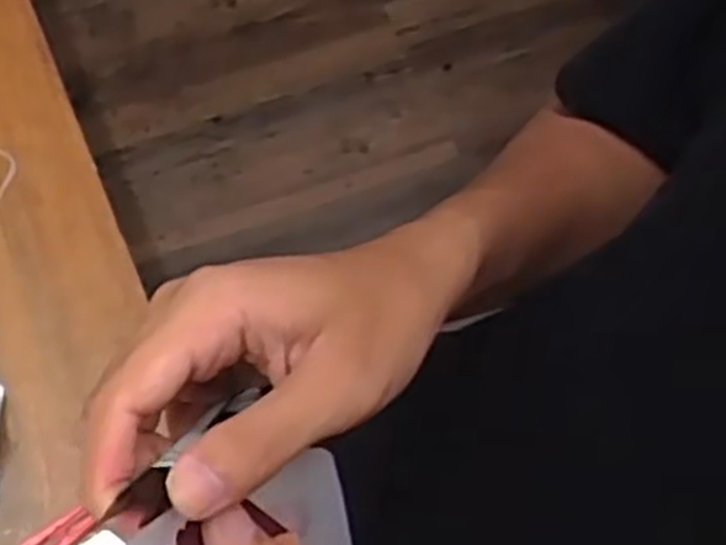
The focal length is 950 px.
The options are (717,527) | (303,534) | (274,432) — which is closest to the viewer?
(274,432)

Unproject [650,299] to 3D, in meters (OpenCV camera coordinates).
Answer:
(0.123, 0.014, 0.479)

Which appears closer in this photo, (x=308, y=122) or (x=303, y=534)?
(x=303, y=534)

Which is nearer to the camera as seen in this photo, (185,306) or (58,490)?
(185,306)

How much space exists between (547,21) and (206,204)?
0.768 m

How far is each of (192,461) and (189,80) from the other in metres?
1.646

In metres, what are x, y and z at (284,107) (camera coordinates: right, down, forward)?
(-0.157, -0.308, 1.847)

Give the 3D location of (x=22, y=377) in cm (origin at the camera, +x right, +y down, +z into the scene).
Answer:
(-28.3, 8.6, 75.6)

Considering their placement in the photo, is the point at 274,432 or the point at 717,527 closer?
the point at 274,432

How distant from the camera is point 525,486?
1.590ft

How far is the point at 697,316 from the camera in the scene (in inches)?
18.91

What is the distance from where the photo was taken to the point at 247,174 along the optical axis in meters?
1.757

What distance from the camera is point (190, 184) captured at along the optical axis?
1.733 m

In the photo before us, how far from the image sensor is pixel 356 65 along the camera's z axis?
1909mm

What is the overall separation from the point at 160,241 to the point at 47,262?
2.902 ft

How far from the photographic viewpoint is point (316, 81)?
73.97 inches

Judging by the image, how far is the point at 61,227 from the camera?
2.696ft

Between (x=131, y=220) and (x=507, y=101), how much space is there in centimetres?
72.9

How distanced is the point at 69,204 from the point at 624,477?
0.534m

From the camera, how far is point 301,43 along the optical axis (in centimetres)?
188.4

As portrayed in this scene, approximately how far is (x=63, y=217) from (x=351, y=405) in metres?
0.617

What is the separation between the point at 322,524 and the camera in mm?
293

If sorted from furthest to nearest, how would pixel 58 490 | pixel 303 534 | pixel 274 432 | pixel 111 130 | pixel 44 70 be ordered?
pixel 111 130 → pixel 44 70 → pixel 58 490 → pixel 303 534 → pixel 274 432
